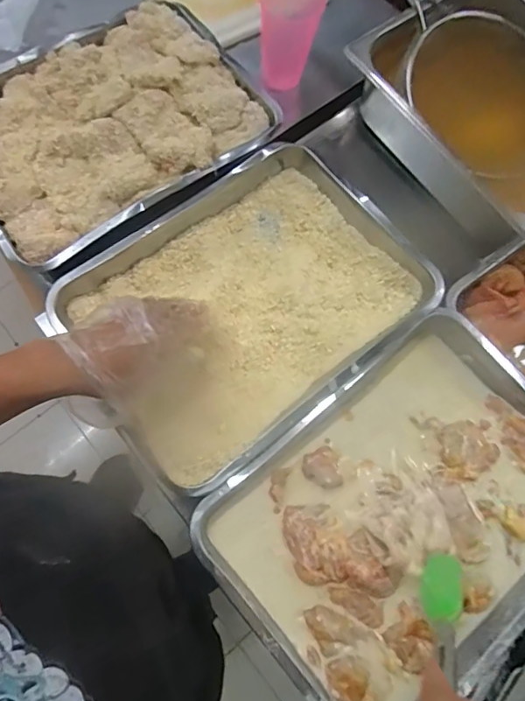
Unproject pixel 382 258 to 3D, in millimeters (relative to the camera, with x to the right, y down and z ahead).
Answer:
(144, -111, 603)

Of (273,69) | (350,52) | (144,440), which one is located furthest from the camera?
(273,69)

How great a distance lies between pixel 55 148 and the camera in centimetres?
57.6

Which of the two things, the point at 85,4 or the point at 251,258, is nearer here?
the point at 251,258

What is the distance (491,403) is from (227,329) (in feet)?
1.01

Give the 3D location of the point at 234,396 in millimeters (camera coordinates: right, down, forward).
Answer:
(-32, 51, 539)

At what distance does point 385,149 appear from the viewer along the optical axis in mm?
712

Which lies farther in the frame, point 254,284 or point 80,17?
point 80,17

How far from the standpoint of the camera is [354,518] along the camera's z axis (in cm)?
52.9

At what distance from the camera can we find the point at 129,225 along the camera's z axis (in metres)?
0.56

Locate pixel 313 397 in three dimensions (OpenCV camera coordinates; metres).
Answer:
(0.053, 0.050, 0.523)

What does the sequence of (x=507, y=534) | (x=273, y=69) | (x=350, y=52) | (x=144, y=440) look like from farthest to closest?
(x=273, y=69) → (x=350, y=52) → (x=507, y=534) → (x=144, y=440)

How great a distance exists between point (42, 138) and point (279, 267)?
1.105 ft

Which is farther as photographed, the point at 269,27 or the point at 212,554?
the point at 269,27

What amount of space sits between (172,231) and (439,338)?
34.1 centimetres

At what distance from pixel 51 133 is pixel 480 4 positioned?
574mm

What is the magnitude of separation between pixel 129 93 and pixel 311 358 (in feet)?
1.29

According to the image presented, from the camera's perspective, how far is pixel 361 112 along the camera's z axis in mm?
697

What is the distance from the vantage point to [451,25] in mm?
657

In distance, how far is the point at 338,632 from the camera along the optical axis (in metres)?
0.49

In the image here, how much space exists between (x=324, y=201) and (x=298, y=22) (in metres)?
0.25

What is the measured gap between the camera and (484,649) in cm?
48.0

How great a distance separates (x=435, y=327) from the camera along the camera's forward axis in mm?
586
